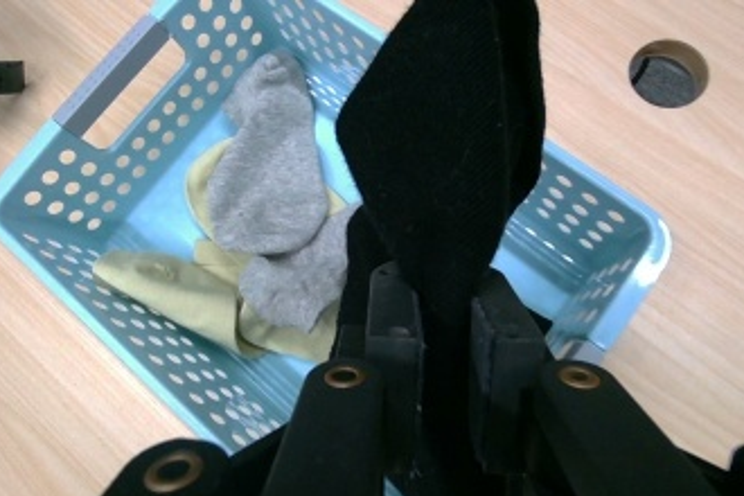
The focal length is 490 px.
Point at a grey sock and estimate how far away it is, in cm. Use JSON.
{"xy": [267, 201], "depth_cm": 30.4}
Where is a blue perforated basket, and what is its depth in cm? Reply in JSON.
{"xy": [84, 199], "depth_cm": 30.0}
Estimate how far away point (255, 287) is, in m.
0.278
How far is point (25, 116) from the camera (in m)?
0.365
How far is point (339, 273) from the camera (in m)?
0.284
